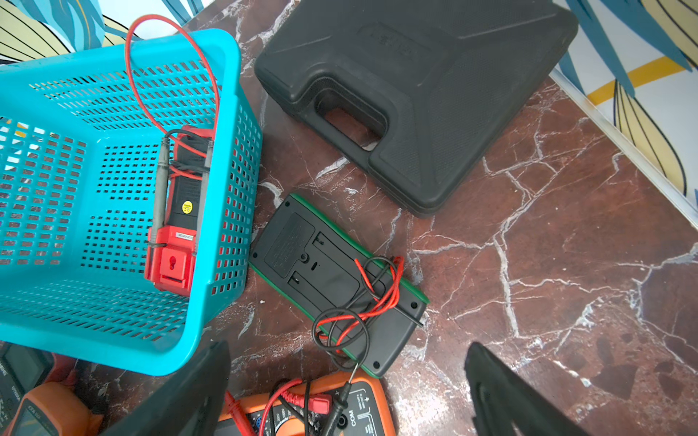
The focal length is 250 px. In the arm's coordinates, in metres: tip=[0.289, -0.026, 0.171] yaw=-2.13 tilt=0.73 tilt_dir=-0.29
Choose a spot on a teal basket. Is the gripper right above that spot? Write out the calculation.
Teal basket: pixel (81, 306)
Going straight down, the gripper lands at: (375, 313)
Offset right in the picture ~ -0.301 m
Offset up in the picture ~ -0.002 m
Picture right, in the arm's axes = (cos(yaw), sin(yaw)) = (cos(-2.13), sin(-2.13)) = (-0.531, -0.848)
Picture up, in the arm's axes = (-sin(yaw), cos(yaw)) = (0.848, -0.531)
Move = offset right * picture right + offset up * picture up = -0.301 * (-0.531, -0.848) + (-0.002) * (0.848, -0.531) = (0.158, 0.256) m
Target = tip + move = (0.289, -0.026) + (0.158, 0.256) = (0.447, 0.230) m
Length of the move = sqrt(0.158**2 + 0.256**2) = 0.301 m
Lined up (within 0.02 m)? 0.301 >= 0.02, so no
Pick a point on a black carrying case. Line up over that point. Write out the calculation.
Black carrying case: pixel (432, 68)
Going straight down, the gripper lands at: (375, 313)
Offset right in the picture ~ 0.056 m
Offset up in the picture ~ 0.187 m
Picture right, in the arm's axes = (cos(yaw), sin(yaw)) = (cos(-2.13), sin(-2.13)) = (-0.531, -0.848)
Picture up, in the arm's axes = (-sin(yaw), cos(yaw)) = (0.848, -0.531)
Move = offset right * picture right + offset up * picture up = 0.056 * (-0.531, -0.848) + 0.187 * (0.848, -0.531) = (0.129, -0.147) m
Target = tip + move = (0.289, -0.026) + (0.129, -0.147) = (0.418, -0.173) m
Length of the move = sqrt(0.129**2 + (-0.147)**2) = 0.196 m
Lined up before the move (within 0.02 m)? 0.196 >= 0.02, so no
